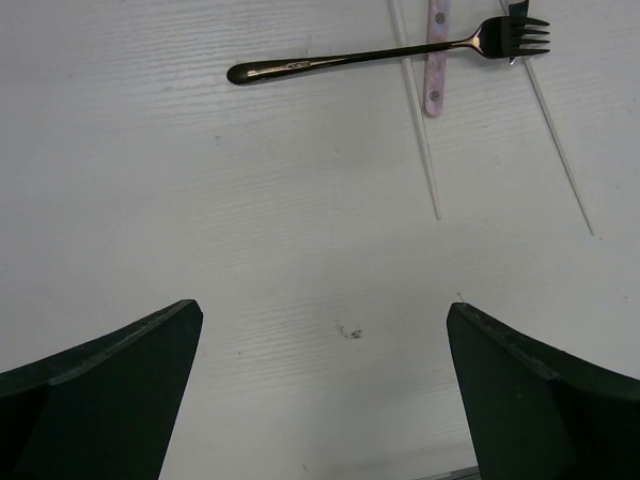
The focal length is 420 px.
For the dark fork at (499,37) to stay on its side of the gripper but get farther away, must it move right or left in the camera's view?
Answer:
right
Suppose a robot drags the pink handle at (438,68) a little to the left. Relative to the image, is that away from the centre or toward the centre?
Answer:
toward the centre
